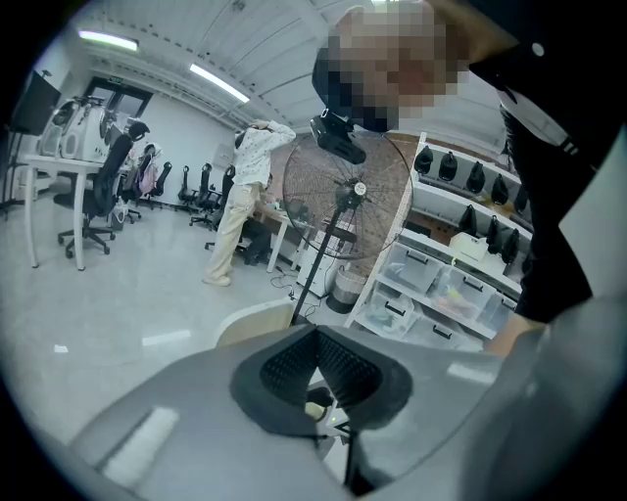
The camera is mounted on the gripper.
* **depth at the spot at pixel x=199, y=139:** 268 cm
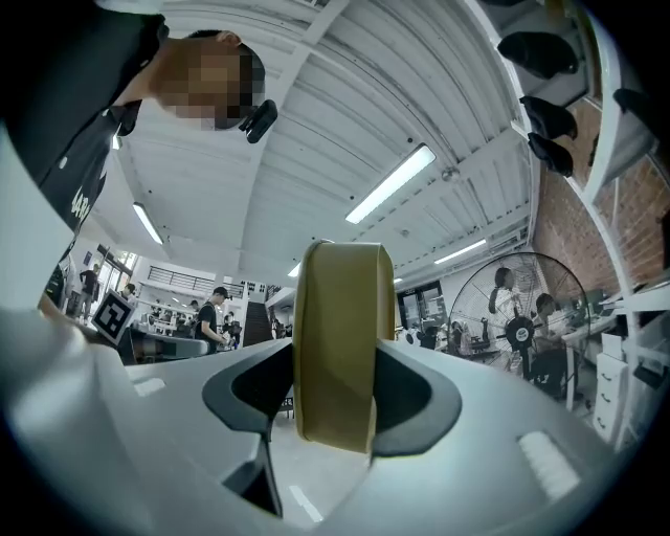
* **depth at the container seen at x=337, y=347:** 8 cm
